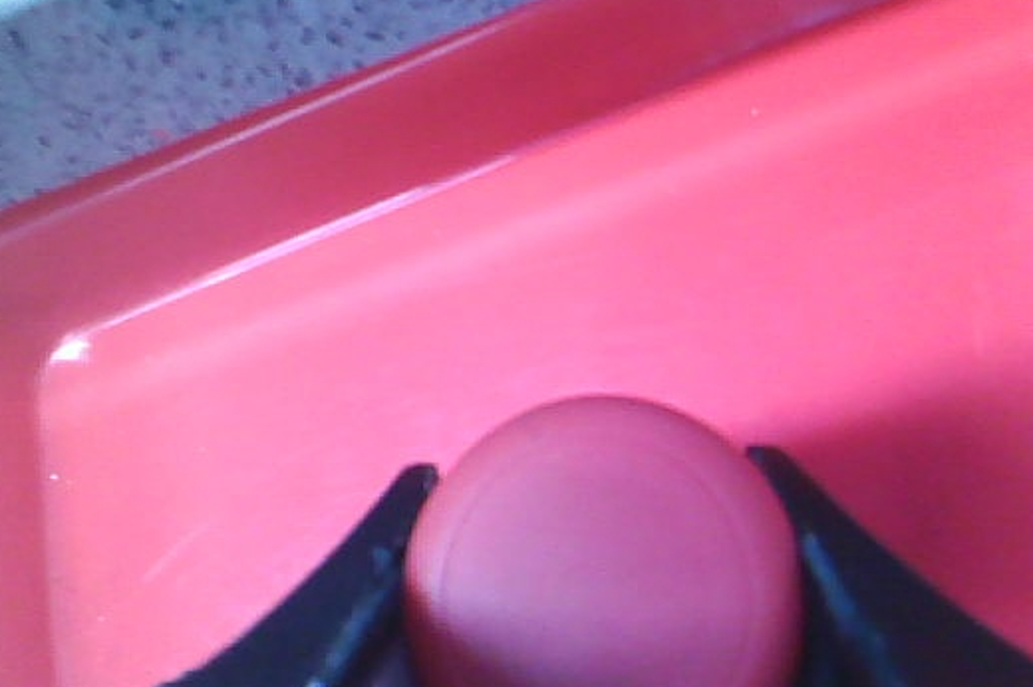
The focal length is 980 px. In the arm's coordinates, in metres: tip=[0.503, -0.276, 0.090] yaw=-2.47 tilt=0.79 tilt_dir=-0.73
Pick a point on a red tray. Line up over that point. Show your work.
Red tray: at (910, 247)
Going straight down, the gripper lands at: (609, 533)
Gap right in the picture ≈ 0.051 m
Gap up in the picture ≈ 0.061 m
Picture right, in the arm's axes = (cos(yaw), sin(yaw)) = (cos(-2.47), sin(-2.47)) = (-0.783, -0.622)
Picture up, in the arm's axes = (-sin(yaw), cos(yaw)) = (0.622, -0.783)
Move = gap right * picture right + gap up * picture up = 0.051 * (-0.783, -0.622) + 0.061 * (0.622, -0.783) = (-0.002, -0.079) m
Goal = tip + move = (0.503, -0.276) + (-0.002, -0.079) = (0.501, -0.355) m
Length of the move = sqrt((-0.002)^2 + (-0.079)^2) = 0.079 m
Already lined up (within 0.02 m)? 0.079 >= 0.02, so no
